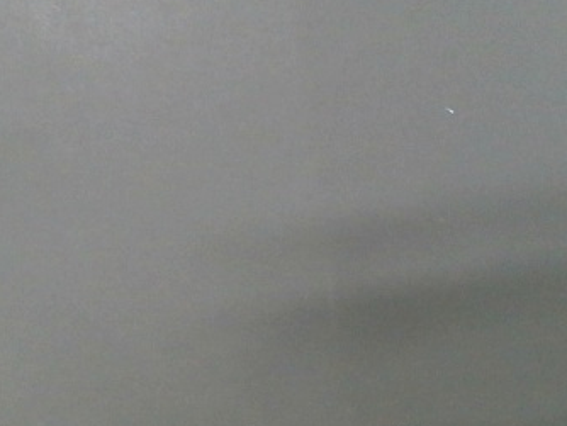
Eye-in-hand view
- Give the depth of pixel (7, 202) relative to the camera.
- Roughly 57.8 cm from the viewpoint.
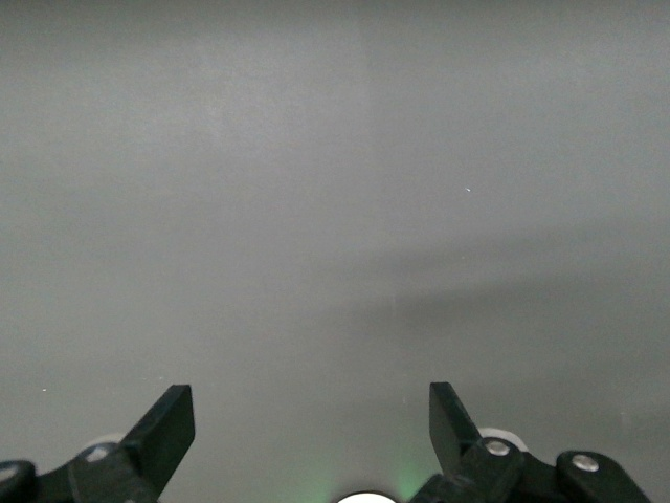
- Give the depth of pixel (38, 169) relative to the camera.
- Roughly 56.1 cm from the viewpoint.
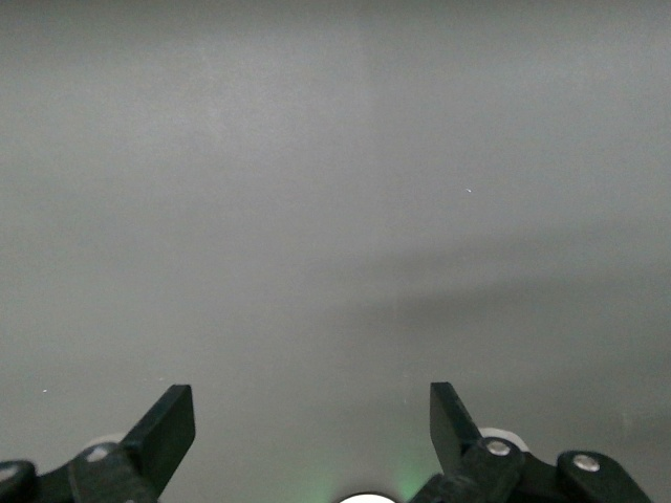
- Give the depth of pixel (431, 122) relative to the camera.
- Roughly 55.7 cm from the viewpoint.
